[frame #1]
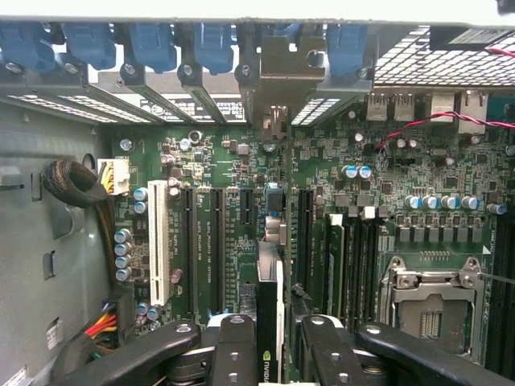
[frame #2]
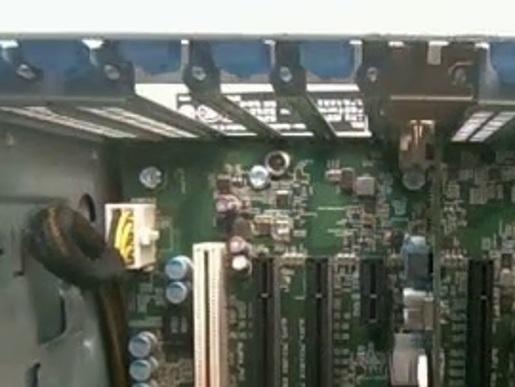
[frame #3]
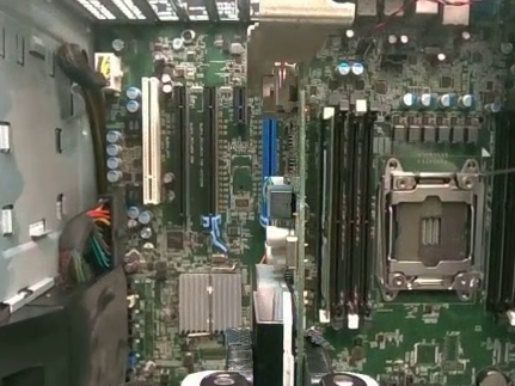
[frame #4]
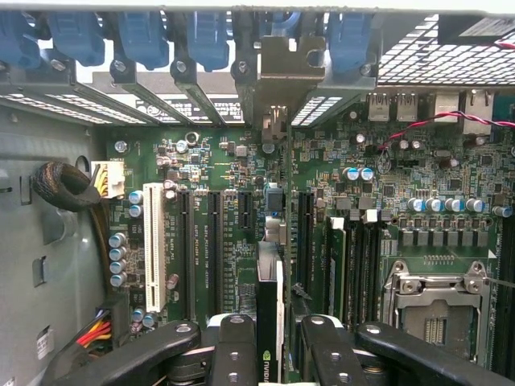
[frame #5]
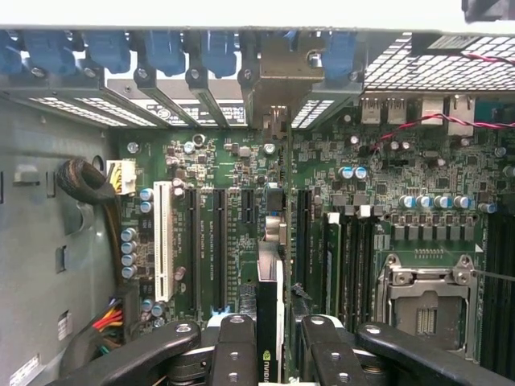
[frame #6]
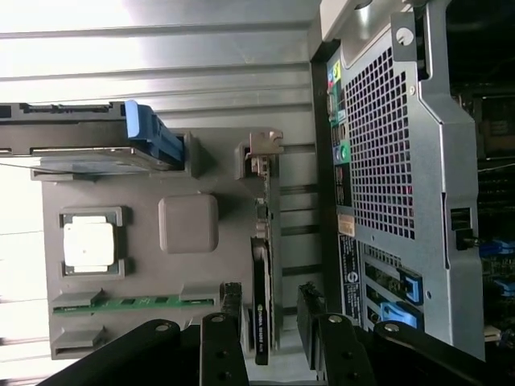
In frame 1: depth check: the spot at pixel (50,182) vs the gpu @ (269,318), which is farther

the spot at pixel (50,182)

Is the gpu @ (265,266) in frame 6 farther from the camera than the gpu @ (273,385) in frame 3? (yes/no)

yes

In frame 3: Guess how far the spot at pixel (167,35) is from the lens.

about 12.9 inches

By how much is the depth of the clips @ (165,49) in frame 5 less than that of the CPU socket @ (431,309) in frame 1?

4.8 inches

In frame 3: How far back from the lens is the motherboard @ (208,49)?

about 12.9 inches

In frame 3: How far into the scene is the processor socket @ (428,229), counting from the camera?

about 13.2 inches

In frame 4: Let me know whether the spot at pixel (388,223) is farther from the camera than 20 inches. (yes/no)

no

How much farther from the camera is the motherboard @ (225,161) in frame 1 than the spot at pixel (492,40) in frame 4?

5.4 inches

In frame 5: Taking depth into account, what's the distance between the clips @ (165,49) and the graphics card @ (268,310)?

about 4.0 inches

